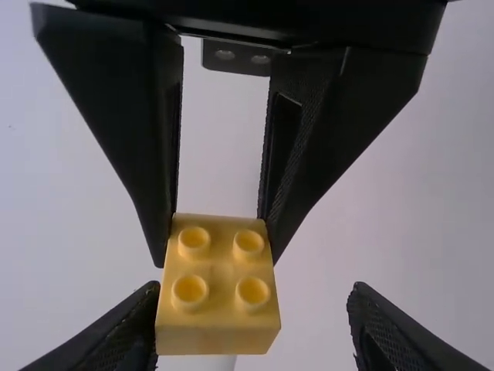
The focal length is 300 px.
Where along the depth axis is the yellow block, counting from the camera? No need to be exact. 8 cm.
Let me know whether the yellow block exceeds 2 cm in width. Yes.
